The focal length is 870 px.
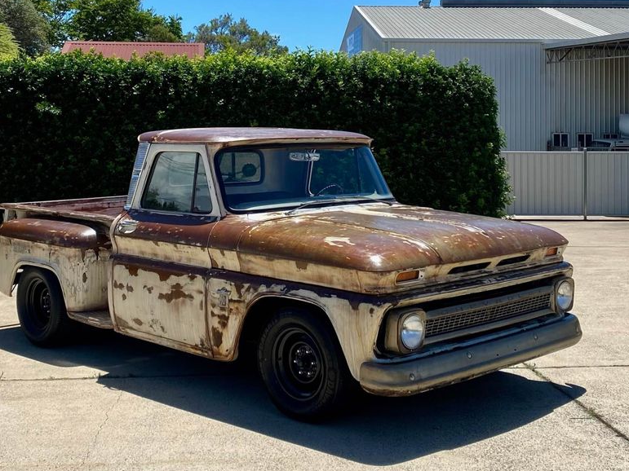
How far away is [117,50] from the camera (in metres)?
29.1

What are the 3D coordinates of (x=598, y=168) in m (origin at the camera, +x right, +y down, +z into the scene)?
(6.63, -1.57, 20.65)

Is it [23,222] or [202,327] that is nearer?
[202,327]

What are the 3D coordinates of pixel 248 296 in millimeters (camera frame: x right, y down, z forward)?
(-410, 377, 5412)

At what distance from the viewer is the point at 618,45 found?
27384 millimetres

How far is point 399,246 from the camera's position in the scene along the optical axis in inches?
196

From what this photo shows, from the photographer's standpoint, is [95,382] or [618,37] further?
[618,37]

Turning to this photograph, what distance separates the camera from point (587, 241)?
15022 mm

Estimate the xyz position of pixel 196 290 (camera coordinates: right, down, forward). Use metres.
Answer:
(-0.78, 0.36, 5.77)

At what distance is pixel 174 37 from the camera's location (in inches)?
2295

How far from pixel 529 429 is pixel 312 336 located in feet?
4.54

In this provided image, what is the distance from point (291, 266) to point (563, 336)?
6.29ft

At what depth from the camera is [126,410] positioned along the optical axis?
5.62m

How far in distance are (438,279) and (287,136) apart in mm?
1840

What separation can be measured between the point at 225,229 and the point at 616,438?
2.67m

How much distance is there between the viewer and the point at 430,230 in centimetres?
539

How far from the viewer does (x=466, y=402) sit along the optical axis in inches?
226

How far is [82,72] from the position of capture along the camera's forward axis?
12.7 m

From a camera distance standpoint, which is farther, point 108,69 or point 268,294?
point 108,69

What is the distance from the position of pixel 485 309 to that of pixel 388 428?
0.93 metres

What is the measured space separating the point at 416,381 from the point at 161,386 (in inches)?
85.2

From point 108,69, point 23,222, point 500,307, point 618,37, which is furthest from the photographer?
point 618,37

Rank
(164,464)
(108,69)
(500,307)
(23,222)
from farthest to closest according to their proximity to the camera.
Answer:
1. (108,69)
2. (23,222)
3. (500,307)
4. (164,464)
